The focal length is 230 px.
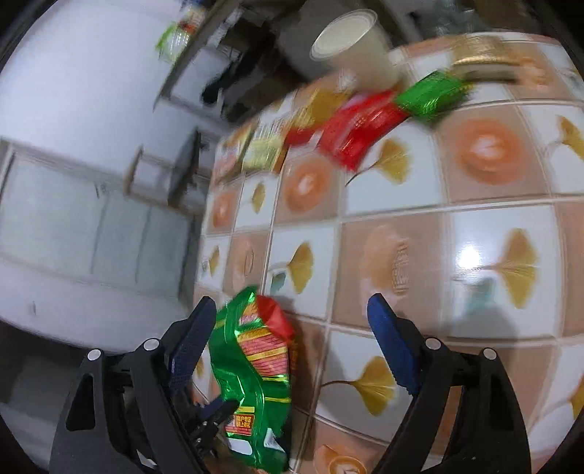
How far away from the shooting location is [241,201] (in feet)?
1.201

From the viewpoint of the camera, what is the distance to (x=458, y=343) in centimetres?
11.3

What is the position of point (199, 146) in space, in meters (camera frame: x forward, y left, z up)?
(1.048, 0.476, 0.500)

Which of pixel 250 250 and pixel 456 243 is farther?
pixel 250 250

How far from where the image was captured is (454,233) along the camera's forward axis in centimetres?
13.6

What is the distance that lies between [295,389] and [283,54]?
1.269 m

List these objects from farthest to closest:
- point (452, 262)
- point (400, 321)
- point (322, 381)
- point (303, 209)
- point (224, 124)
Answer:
point (224, 124), point (303, 209), point (322, 381), point (452, 262), point (400, 321)

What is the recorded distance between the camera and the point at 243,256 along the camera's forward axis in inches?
12.65

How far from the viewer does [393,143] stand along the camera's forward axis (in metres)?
0.189

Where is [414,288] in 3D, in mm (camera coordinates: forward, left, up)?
(150, -96, -36)

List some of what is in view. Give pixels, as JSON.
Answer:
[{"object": "paper cup", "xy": [356, 47]}, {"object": "gold box", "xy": [482, 55]}]

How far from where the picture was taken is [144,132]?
1.250 m

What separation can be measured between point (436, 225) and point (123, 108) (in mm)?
1904

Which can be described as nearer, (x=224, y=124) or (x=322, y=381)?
(x=322, y=381)

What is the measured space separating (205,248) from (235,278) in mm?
137

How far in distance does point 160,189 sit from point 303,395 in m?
1.650

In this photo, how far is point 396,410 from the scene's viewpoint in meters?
0.126

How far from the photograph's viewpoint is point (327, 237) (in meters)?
0.223
